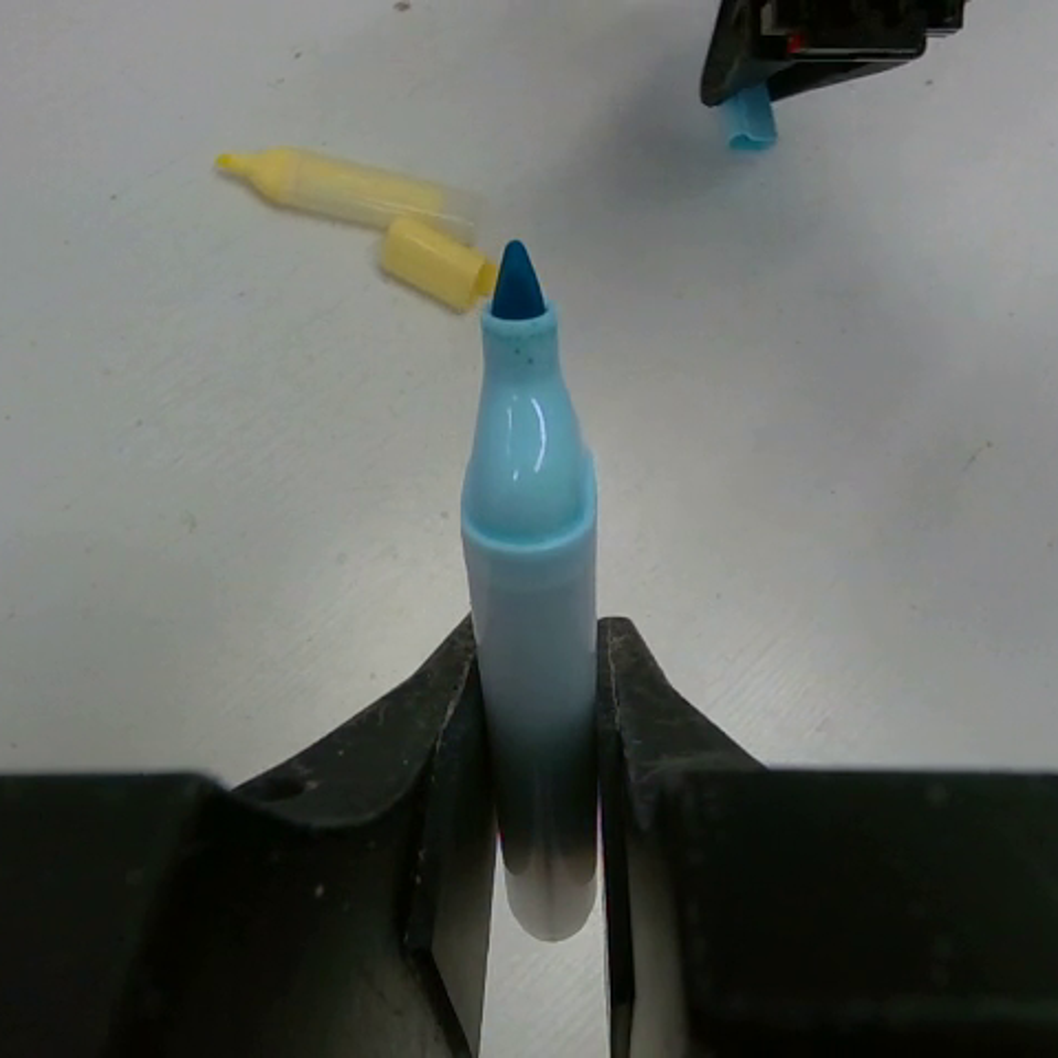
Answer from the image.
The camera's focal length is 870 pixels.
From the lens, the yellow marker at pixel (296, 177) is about thirty-four centimetres away.
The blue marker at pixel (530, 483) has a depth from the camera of nine centimetres.
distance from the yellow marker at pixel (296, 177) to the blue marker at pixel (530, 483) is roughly thirty-one centimetres
